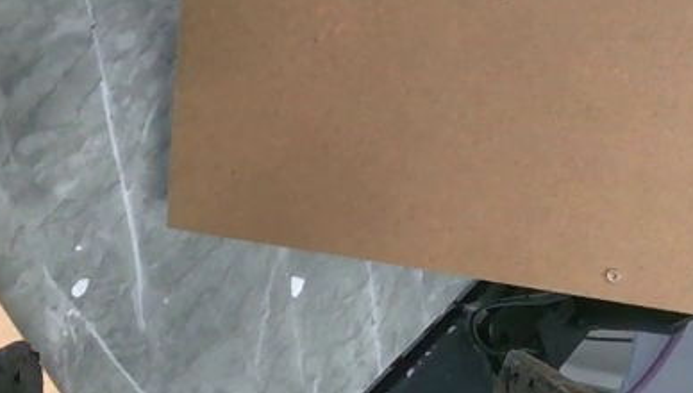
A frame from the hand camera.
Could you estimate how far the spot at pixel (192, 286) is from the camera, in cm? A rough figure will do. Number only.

32

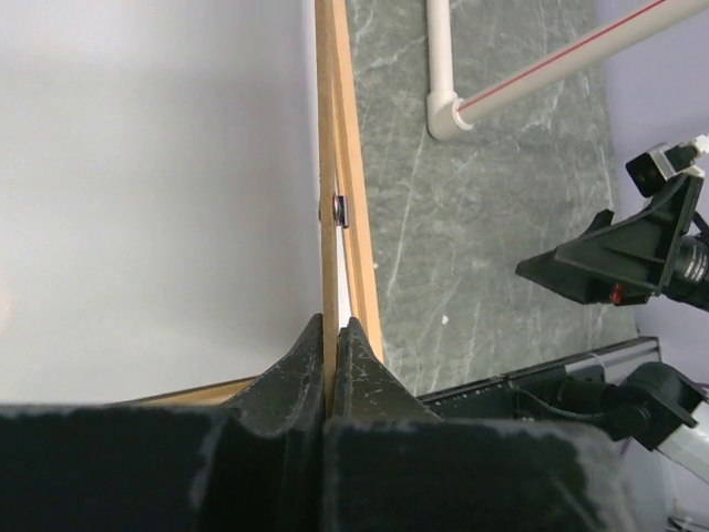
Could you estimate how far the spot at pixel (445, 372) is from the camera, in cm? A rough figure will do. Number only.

51

